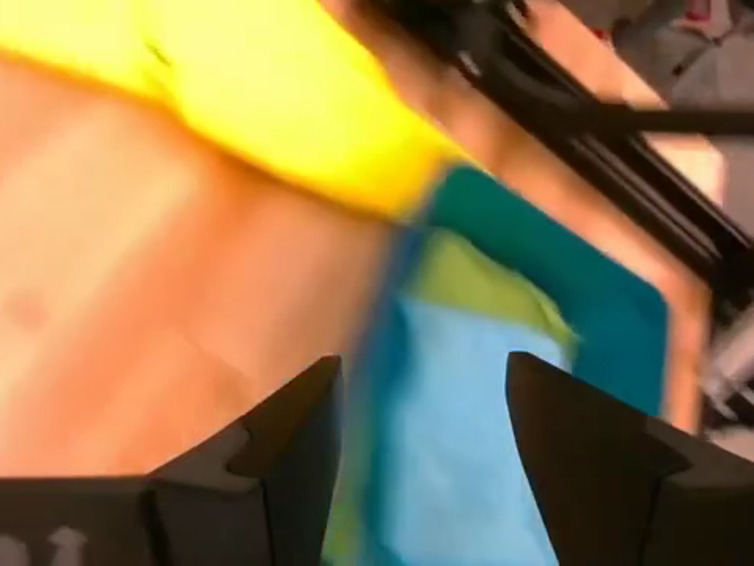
How far sideways, vertically and forward or back is the yellow towel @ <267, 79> from the tool tip (centimetres)?
left 7.4 / up 6.9 / forward 22.2
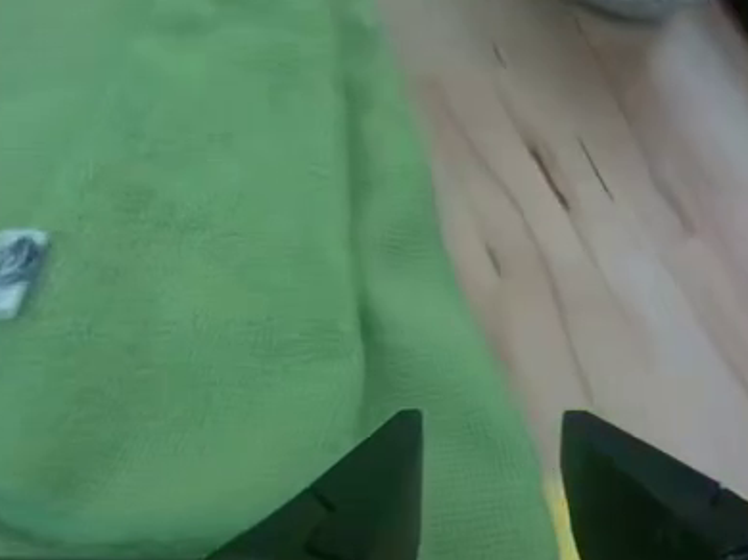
How far sideways, vertically and forward or back is the small white label from the tool tip (centimetres)?
left 11.5 / up 1.6 / forward 5.0
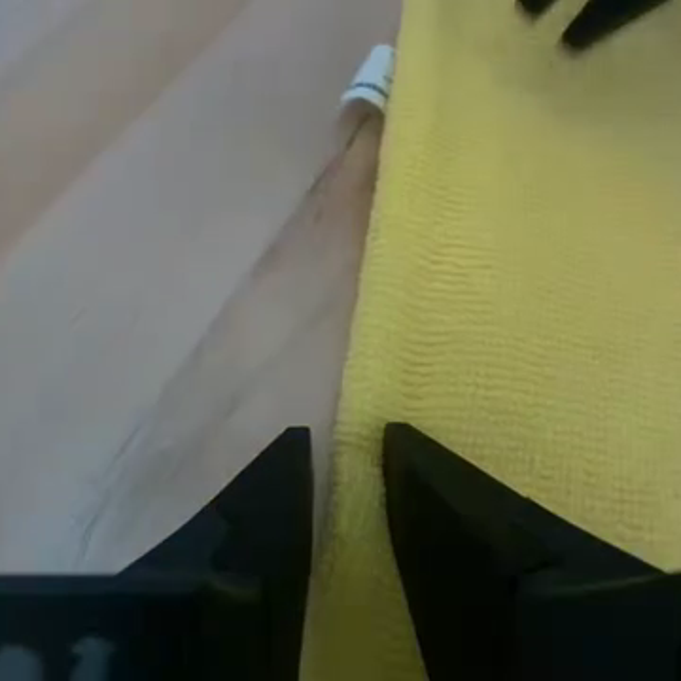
How far sideways, vertically and forward or back is the small white tag from the tool tip (centimetres)?
right 0.9 / up 6.3 / forward 5.2
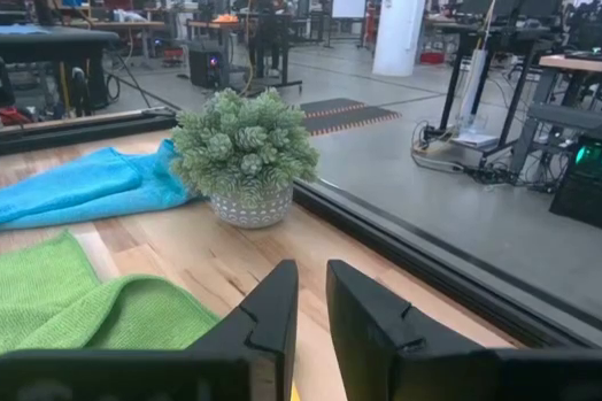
How far sideways, vertically and forward or back is the cloth @ <23, 299> from the tool tip (centimetres)?
left 22.4 / down 12.5 / forward 16.8
